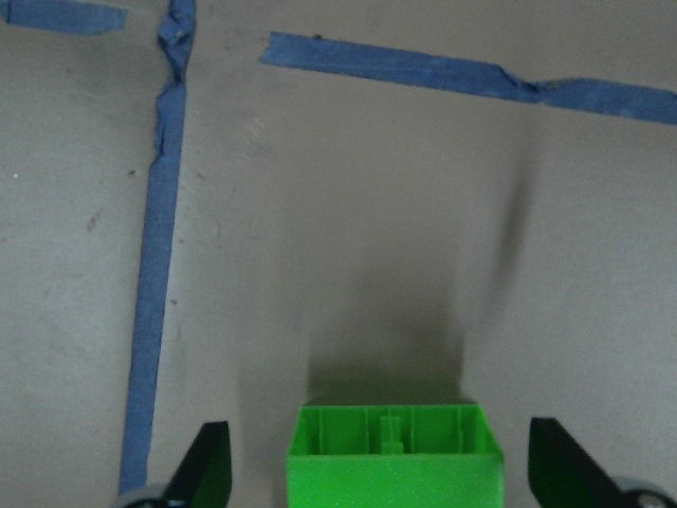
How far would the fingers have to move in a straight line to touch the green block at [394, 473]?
2.0 centimetres

